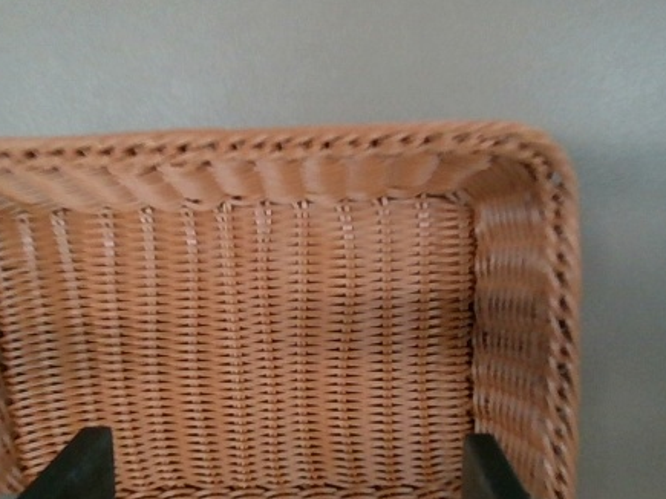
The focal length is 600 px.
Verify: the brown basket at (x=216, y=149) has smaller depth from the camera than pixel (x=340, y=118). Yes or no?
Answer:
yes
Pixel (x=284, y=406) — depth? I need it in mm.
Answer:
350 mm
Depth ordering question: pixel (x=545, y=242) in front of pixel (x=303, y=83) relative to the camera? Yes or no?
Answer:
yes
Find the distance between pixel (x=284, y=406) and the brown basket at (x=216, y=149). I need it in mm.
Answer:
161 mm
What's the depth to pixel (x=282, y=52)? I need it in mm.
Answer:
322 mm
